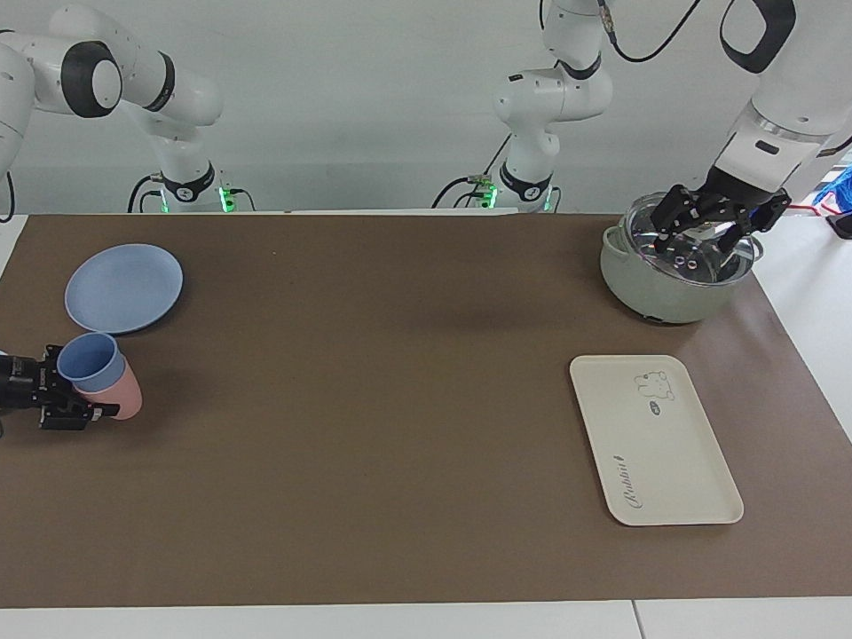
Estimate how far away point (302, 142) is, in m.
1.821
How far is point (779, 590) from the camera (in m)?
0.809
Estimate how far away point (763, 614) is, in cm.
78.9
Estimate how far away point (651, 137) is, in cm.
185.3
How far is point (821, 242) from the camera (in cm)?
124.8
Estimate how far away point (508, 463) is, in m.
0.914
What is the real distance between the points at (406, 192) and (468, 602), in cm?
151.3
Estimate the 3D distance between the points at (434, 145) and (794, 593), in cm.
149.6
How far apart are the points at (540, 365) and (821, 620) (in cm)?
53.4
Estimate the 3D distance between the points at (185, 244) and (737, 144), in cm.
99.3
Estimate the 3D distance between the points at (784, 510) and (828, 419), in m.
0.226
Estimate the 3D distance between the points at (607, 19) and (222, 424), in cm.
89.9
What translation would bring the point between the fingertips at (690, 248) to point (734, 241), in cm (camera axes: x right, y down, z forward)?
4.4, -0.6, -2.4
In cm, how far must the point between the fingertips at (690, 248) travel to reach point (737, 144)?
20.8
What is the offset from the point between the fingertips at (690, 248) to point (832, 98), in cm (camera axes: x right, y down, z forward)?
-0.4, -11.2, -23.0
